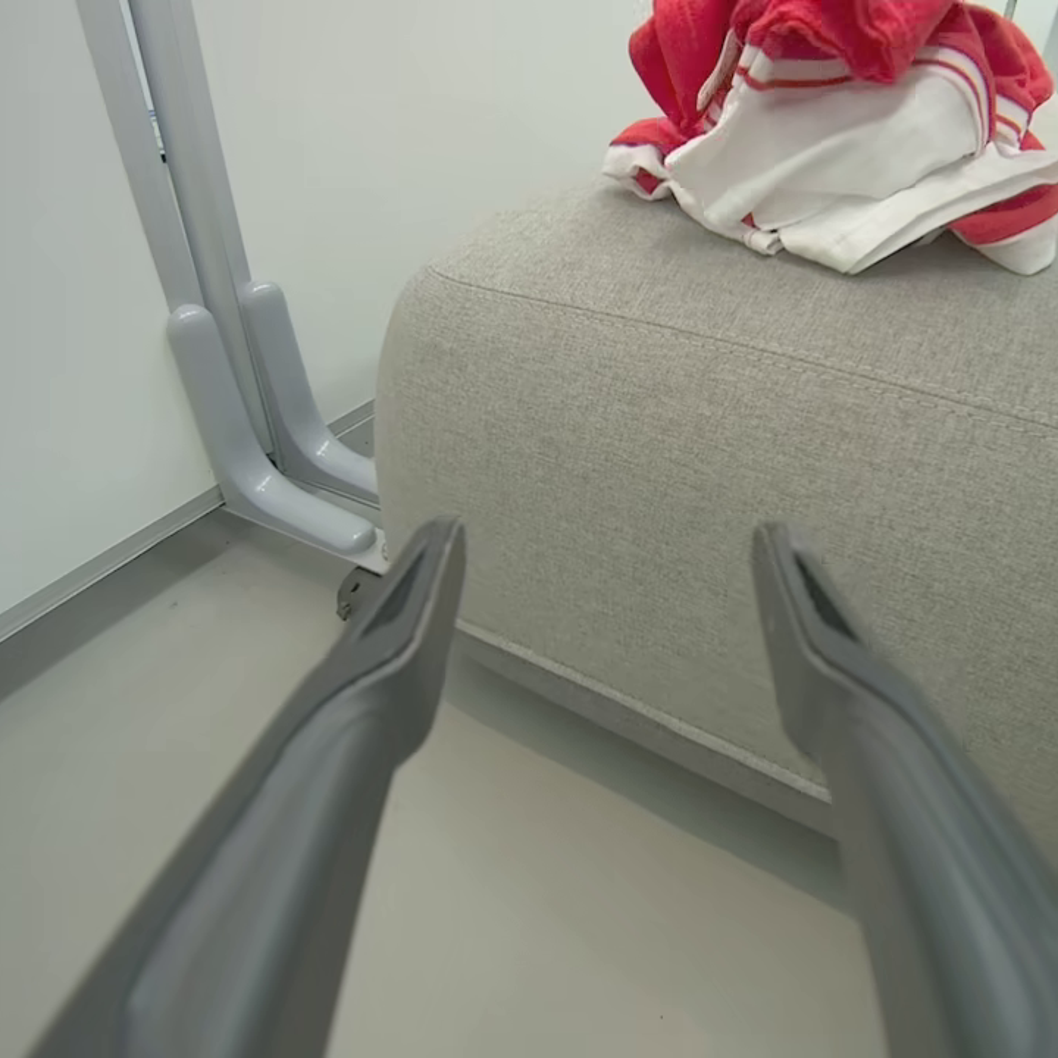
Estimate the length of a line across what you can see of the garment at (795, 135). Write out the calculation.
Real size ≈ 19.0 cm
Edge pixels: (622, 134), (1033, 137)
Apparent size = √((1033 − 622)² + (137 − 134)²) = 411 px
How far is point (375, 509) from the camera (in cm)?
62.3
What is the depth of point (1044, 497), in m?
0.26
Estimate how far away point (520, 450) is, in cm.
35.1
